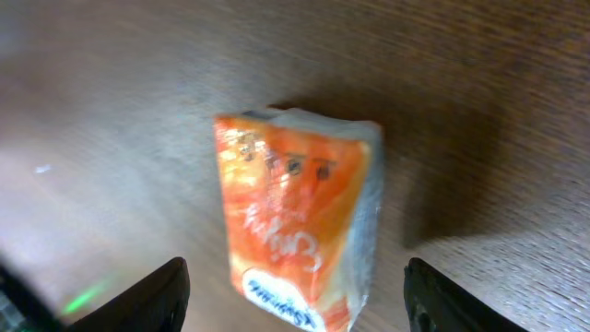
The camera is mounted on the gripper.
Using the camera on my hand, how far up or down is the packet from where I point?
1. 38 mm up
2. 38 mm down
1
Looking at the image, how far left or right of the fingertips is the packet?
2 mm right
